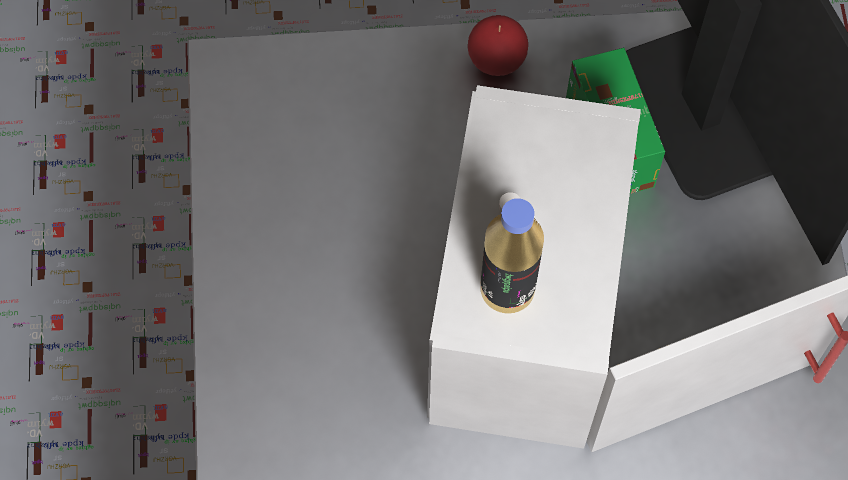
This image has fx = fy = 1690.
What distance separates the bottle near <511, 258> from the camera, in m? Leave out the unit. 1.58
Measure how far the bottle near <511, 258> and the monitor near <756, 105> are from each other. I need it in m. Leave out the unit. 0.49
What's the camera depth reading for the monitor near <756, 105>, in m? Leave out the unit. 1.92
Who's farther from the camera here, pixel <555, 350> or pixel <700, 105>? pixel <700, 105>
